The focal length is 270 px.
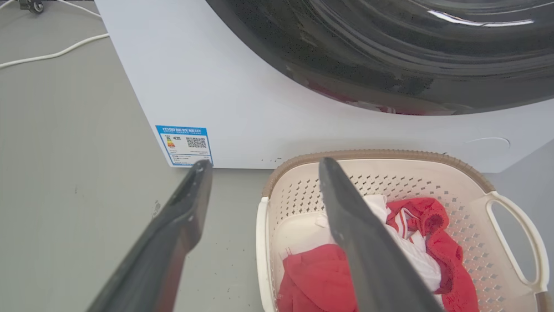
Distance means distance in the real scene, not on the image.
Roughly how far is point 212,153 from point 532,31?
40.1cm

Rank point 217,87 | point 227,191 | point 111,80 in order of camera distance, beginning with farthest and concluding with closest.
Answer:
1. point 111,80
2. point 227,191
3. point 217,87

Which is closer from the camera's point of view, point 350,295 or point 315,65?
point 315,65

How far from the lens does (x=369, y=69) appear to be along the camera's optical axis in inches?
9.83

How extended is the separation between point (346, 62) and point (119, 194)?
441 mm

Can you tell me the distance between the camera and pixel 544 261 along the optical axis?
0.285 metres

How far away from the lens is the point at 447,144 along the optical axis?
421 mm

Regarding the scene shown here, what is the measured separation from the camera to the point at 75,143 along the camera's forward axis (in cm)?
52.6

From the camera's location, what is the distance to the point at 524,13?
223 mm

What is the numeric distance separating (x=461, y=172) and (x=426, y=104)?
14.8cm

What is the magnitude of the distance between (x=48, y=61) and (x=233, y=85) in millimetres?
657

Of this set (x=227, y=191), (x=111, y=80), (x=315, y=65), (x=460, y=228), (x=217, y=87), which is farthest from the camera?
(x=111, y=80)

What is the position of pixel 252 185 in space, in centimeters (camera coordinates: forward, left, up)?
(49.3, 4.5, -5.3)

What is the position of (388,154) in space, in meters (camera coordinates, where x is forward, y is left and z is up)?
(0.380, -0.155, 0.002)

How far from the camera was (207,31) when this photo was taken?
0.803ft

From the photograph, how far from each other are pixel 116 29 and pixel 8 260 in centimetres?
42.7

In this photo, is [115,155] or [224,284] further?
[115,155]

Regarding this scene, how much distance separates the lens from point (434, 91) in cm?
27.0

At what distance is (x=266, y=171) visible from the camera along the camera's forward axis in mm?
506

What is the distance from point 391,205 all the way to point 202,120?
0.326 metres

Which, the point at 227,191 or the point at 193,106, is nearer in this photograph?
the point at 193,106

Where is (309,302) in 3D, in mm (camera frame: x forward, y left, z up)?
(369, -44, -199)

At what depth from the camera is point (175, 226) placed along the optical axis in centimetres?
7.4
